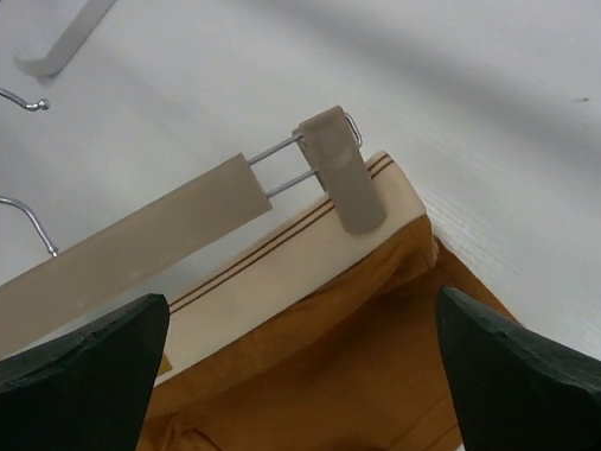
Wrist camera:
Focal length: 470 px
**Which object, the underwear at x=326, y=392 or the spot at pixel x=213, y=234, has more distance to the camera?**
The underwear at x=326, y=392.

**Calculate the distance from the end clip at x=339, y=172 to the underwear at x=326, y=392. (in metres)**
0.138 m.

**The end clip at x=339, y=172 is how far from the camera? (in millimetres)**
209 mm.

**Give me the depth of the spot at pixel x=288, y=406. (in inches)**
11.0 in.

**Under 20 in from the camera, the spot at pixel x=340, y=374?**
Yes.

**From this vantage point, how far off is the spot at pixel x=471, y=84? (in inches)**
11.2 in.

